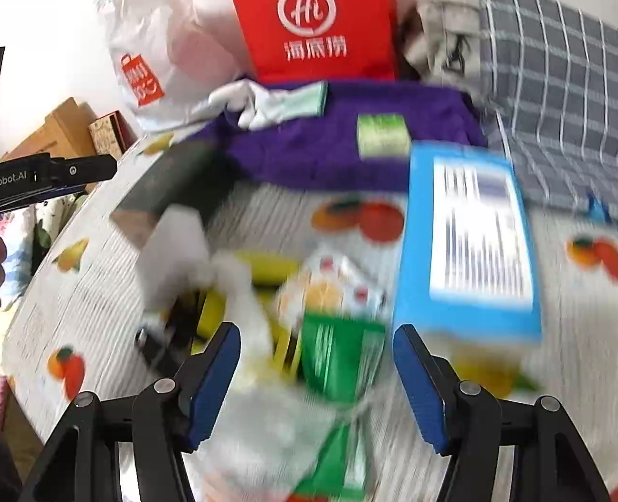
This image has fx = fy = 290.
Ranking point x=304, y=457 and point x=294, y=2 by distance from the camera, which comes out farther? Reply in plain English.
It would be point x=294, y=2.
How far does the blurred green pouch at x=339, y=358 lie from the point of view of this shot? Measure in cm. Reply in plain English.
About 17.3 centimeters from the camera.
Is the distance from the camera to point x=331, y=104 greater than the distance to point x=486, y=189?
Yes.
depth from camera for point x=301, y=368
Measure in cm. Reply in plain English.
The depth is 17.3 centimeters.
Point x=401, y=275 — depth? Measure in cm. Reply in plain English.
Roughly 15.7 centimeters from the viewpoint.
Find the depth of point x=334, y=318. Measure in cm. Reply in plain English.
Close to 18.9 centimeters.
